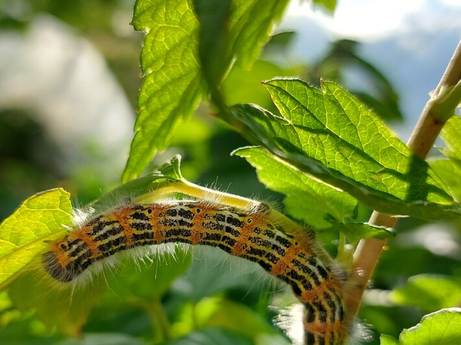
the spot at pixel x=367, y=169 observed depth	10 cm
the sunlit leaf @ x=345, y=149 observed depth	10 cm
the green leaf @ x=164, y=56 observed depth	10 cm
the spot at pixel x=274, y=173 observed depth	11 cm
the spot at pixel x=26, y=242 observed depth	10 cm
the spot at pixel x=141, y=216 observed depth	14 cm
